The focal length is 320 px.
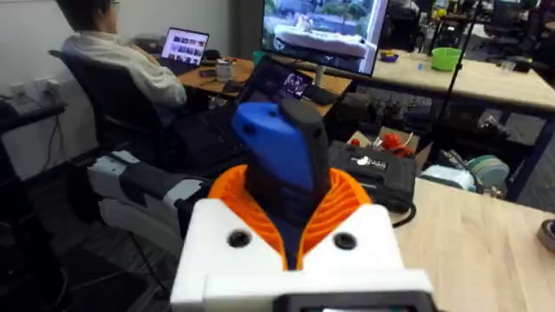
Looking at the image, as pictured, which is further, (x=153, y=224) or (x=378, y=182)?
(x=378, y=182)

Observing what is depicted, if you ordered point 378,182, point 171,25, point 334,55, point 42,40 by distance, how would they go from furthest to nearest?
point 171,25 → point 42,40 → point 334,55 → point 378,182

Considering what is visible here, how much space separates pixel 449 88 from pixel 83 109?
7.454ft

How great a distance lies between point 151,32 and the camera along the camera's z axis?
230.3cm

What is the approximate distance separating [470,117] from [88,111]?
2702 mm

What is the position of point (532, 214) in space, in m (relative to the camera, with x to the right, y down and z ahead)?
(0.620, 0.156, 0.781)

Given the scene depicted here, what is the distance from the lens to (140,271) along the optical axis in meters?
1.60

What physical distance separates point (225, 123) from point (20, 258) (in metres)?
1.35

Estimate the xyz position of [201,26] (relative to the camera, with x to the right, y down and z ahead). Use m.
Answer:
(-0.686, -1.077, 2.726)

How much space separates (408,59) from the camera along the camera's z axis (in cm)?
235.2

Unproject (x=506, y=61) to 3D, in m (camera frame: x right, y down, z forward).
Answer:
(1.643, -0.662, 2.315)

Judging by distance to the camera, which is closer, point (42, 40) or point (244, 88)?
point (244, 88)

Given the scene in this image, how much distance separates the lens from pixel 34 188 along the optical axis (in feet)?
6.60

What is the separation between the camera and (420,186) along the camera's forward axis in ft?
2.80

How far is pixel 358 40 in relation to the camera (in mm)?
1368

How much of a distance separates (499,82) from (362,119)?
3.080ft

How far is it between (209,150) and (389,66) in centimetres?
159.6

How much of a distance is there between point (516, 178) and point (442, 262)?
1.72 m

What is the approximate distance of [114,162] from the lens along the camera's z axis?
1.669 feet

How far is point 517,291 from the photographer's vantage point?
22.74 inches

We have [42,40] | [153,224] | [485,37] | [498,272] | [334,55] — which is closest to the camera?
[153,224]

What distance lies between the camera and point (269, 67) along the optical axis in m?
1.12

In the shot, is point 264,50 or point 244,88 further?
point 264,50
